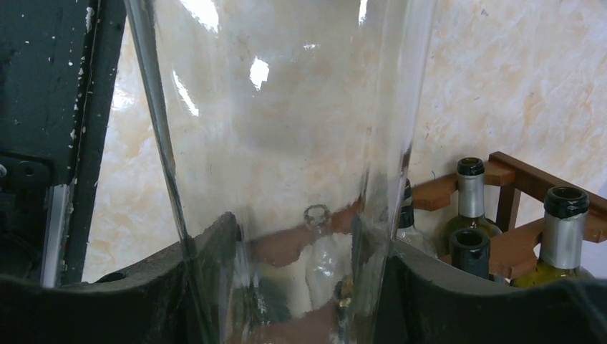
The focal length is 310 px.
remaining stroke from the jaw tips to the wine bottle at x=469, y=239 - 4.2 centimeters
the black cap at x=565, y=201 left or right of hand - right
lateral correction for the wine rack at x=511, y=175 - right
